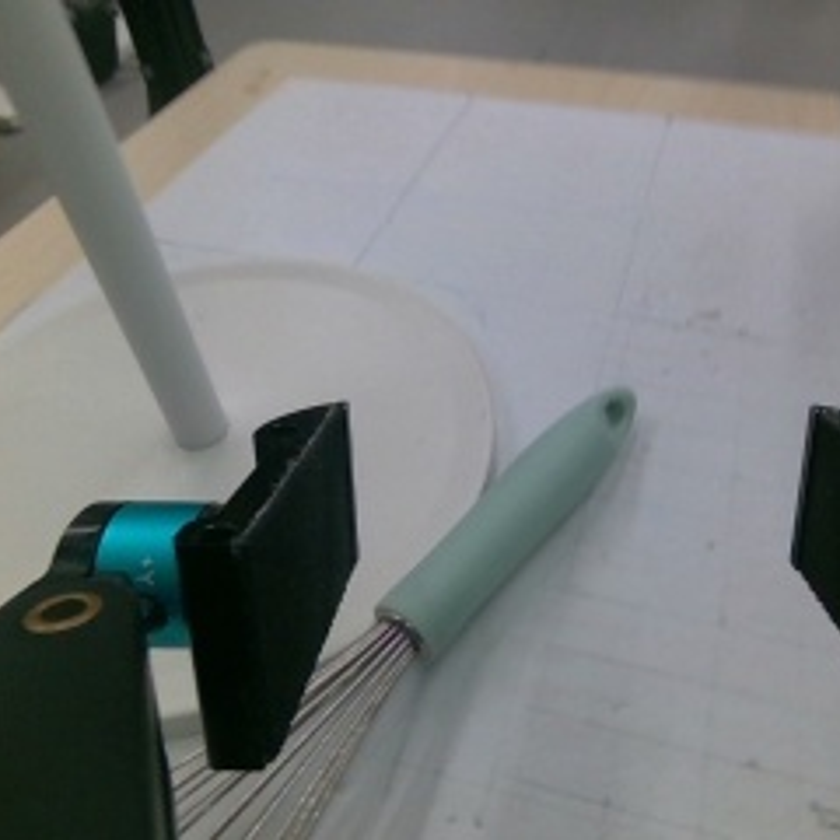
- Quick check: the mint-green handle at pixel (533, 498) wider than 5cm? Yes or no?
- no
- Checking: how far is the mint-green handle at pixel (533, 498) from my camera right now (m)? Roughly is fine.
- 0.24m
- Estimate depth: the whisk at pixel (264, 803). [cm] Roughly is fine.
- 20cm
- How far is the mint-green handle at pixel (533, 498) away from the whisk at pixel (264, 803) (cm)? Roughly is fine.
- 11cm
